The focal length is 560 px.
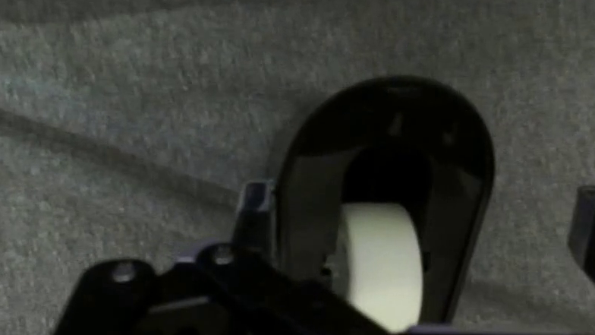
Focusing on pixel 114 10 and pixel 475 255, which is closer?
pixel 114 10

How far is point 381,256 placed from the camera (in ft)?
0.592

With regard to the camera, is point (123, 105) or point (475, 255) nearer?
point (123, 105)

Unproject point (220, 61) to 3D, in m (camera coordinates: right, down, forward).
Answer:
(-0.029, -0.040, 0.211)

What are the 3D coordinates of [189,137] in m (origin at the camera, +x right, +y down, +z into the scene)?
(-0.041, -0.011, 0.216)

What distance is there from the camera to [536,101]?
0.229 m

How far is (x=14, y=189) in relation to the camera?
21.2 cm

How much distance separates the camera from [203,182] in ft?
0.721

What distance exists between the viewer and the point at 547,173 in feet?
0.776

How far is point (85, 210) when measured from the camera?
217mm

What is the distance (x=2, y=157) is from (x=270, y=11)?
112 mm

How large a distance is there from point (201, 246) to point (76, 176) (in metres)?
0.054

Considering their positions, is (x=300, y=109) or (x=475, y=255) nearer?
(x=300, y=109)

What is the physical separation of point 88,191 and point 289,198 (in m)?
0.083

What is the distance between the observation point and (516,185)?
0.774 ft

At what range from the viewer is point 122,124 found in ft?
0.694

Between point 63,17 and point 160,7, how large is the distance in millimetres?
34

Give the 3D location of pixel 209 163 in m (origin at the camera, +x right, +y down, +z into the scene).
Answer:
(-0.034, -0.002, 0.219)

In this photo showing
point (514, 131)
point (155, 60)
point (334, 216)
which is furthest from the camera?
point (514, 131)

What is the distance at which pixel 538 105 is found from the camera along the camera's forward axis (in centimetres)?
23.0

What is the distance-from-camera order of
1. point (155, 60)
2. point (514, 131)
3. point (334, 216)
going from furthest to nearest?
point (514, 131)
point (155, 60)
point (334, 216)

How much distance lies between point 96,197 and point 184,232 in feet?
0.116

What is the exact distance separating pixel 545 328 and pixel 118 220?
19.2 centimetres
